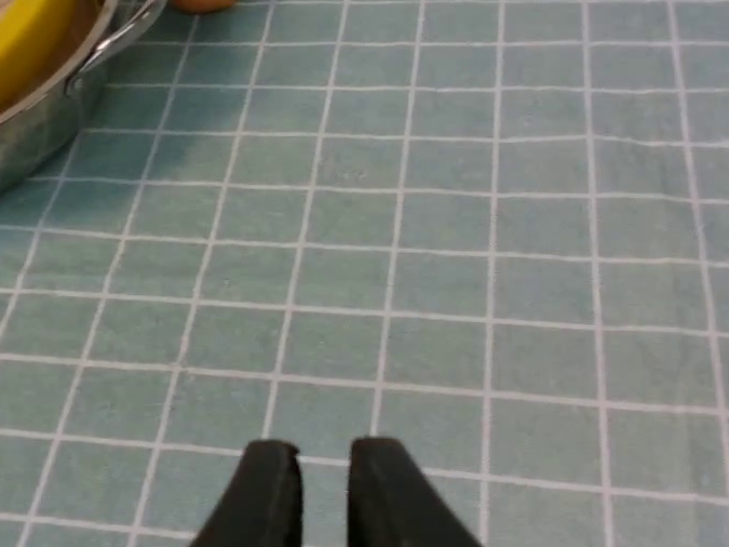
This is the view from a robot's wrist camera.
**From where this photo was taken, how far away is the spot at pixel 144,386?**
45.6 centimeters.

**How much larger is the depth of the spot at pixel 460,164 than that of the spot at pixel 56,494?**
10.0 centimeters.

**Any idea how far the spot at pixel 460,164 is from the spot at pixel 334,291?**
10.3 centimeters.

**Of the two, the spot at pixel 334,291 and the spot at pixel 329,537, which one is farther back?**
The spot at pixel 334,291.

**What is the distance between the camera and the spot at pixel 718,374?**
43.6 centimeters.

